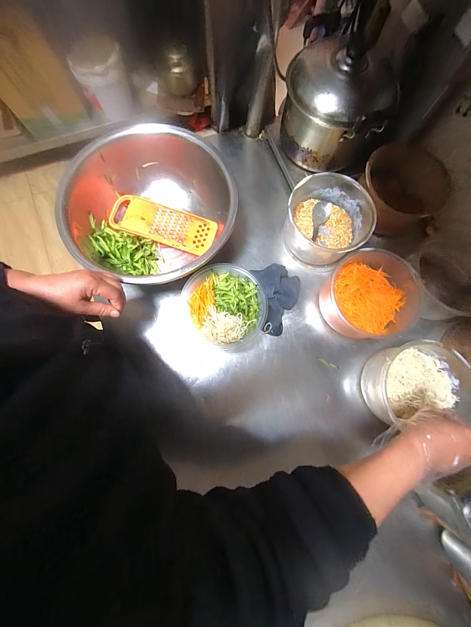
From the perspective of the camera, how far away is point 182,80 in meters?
1.377

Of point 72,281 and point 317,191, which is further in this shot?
point 317,191

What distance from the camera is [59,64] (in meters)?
1.095

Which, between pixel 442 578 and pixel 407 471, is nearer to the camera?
pixel 407 471

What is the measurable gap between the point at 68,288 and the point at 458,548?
75.0 cm

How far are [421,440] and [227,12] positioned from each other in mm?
793

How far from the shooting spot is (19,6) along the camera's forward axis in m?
0.911

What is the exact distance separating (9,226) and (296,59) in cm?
181.7

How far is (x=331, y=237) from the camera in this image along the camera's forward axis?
56.9 cm

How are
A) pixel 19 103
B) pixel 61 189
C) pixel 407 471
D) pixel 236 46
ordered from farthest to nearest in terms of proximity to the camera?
pixel 19 103
pixel 236 46
pixel 61 189
pixel 407 471

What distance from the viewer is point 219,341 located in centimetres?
45.9

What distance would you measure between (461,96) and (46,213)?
1.931 meters

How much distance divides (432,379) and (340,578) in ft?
1.250

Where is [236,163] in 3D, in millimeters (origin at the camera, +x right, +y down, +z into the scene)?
(4, -402, 643)

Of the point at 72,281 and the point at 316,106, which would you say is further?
the point at 316,106

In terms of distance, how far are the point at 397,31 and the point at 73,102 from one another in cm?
150.0

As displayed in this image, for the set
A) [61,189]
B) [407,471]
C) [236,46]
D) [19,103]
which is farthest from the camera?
[19,103]

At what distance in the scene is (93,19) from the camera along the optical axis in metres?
1.011

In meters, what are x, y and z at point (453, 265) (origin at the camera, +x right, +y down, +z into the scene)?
(0.497, -0.108, 0.547)

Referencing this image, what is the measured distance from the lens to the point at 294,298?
1.792 ft

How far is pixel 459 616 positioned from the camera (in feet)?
1.466

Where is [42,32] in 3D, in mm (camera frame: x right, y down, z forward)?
(-797, -1159, 993)

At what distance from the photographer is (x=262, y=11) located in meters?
0.449
